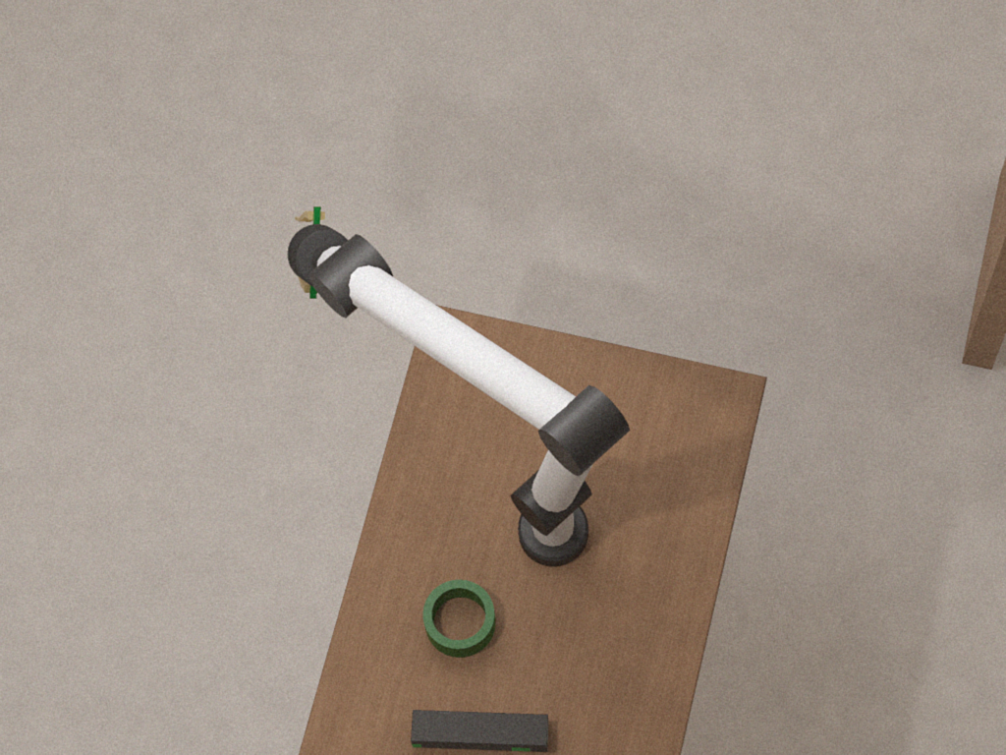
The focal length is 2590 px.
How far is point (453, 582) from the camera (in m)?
3.65
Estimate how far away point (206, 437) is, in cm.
457.6
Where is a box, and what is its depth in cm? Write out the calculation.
Position in the image: (479, 730)
Endpoints: (412, 728), (547, 733)
Size in pixels = √((547 − 412)² + (733 − 728)²) = 135 px
Actual size ≈ 18.8 cm
Distance = focal length × actual size ÷ size in pixels = 2590 × 18.8 ÷ 135 = 360.7 cm
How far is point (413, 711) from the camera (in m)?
3.59
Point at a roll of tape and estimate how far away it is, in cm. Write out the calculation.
Position in the image: (451, 593)
Endpoints: (453, 580), (465, 655)
Size in pixels = √((465 − 453)² + (655 − 580)²) = 76 px
Actual size ≈ 10.9 cm
Distance = focal length × actual size ÷ size in pixels = 2590 × 10.9 ÷ 76 = 371.5 cm
